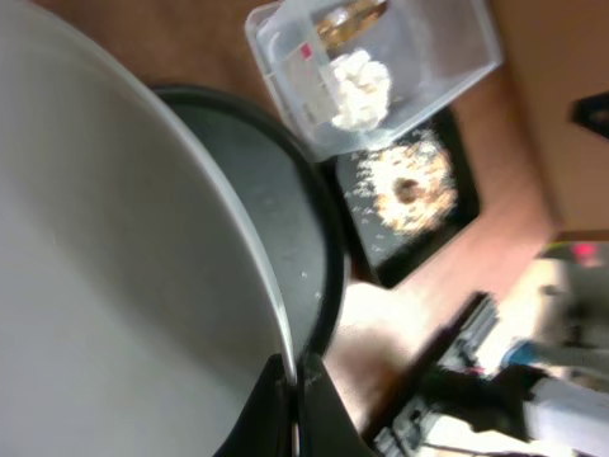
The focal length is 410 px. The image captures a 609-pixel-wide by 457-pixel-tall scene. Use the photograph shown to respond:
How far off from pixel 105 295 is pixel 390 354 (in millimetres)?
486

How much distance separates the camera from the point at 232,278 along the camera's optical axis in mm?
124

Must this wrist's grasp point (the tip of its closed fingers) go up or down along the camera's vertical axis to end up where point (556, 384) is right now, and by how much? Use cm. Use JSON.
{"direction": "down", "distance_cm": 14.4}

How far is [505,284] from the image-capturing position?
0.74m

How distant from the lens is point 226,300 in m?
0.13

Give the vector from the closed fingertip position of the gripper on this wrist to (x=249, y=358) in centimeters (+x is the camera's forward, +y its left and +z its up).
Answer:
(3.3, 1.5, -0.7)

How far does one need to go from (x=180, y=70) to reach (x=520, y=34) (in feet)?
2.18

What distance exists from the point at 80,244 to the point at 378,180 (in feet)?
1.54

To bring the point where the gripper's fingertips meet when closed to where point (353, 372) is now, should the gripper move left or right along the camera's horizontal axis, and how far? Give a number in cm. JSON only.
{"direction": "right", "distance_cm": 6.5}

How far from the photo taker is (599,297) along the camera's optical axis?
8.070ft

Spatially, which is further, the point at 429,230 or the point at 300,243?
the point at 429,230

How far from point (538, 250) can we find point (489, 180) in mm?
207

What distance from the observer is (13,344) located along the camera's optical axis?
14.5 centimetres

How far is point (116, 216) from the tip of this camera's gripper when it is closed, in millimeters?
83

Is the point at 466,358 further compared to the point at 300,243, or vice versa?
the point at 466,358

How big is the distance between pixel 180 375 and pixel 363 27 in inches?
20.41

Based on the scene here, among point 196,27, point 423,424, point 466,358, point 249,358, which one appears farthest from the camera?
point 466,358

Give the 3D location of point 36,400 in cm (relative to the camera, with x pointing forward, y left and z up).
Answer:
(14.5, 9.7, -6.2)

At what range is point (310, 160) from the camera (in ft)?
1.61

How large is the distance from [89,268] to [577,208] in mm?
966

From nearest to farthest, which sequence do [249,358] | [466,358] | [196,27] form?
[249,358]
[196,27]
[466,358]

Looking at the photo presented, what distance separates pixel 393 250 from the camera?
0.58 metres

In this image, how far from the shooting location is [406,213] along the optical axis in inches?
23.62

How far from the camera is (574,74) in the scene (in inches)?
29.30

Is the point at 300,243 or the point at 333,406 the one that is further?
the point at 300,243

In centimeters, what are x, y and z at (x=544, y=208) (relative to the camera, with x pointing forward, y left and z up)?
(84.8, -49.3, 4.0)

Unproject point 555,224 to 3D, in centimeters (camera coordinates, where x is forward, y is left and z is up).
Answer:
(87.0, -52.7, 0.9)
